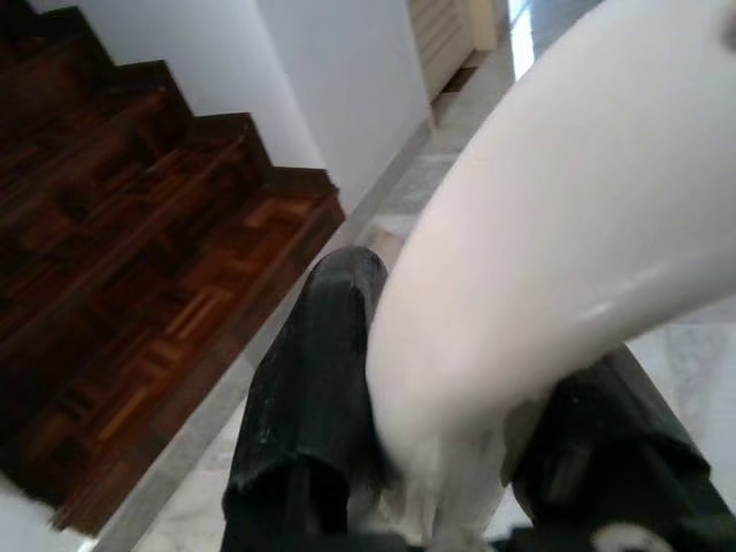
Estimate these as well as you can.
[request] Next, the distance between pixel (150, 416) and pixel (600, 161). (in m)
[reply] 0.971 meters
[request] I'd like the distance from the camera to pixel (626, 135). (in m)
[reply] 0.059 meters
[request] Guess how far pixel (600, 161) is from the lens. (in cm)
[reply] 6.2 centimeters
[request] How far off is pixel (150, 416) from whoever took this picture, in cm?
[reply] 87.4 centimeters
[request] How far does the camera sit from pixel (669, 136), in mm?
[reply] 58 millimeters
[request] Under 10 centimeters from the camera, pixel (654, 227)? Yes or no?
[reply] yes
